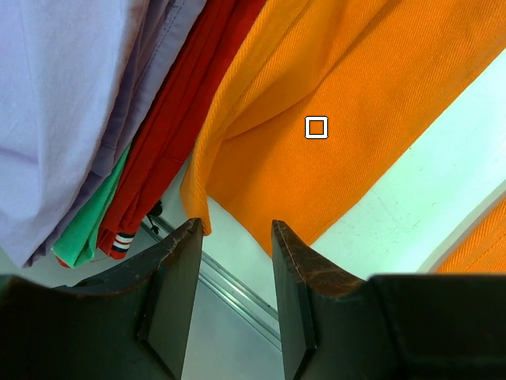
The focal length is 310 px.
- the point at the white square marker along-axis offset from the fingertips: 10 cm
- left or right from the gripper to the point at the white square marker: Right
